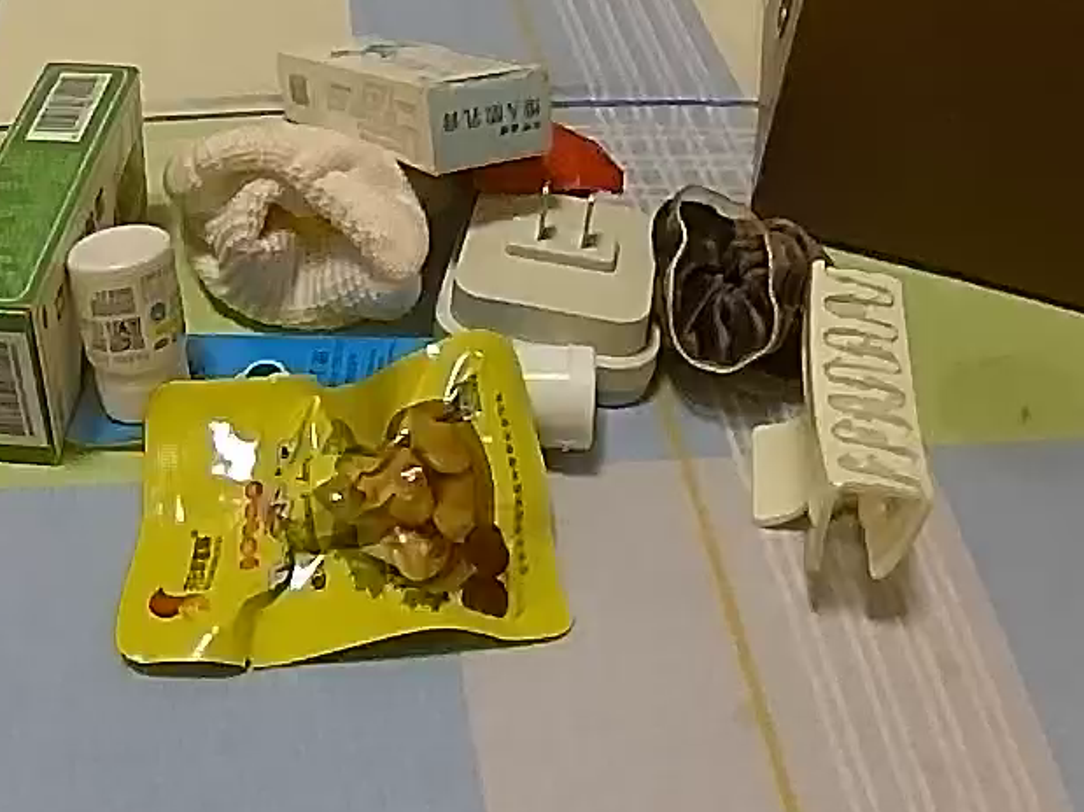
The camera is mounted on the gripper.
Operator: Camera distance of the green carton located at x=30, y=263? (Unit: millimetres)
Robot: Close to 307 mm.
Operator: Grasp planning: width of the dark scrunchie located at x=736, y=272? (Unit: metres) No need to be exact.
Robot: 0.04 m wide.
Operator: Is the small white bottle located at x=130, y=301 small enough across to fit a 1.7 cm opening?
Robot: No
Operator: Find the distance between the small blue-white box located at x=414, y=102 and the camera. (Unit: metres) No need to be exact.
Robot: Roughly 0.34 m from the viewpoint.
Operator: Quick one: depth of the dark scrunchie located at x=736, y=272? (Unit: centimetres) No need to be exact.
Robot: Roughly 35 cm from the viewpoint.
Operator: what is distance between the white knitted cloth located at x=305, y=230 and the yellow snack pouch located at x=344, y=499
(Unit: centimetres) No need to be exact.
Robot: approx 9 cm
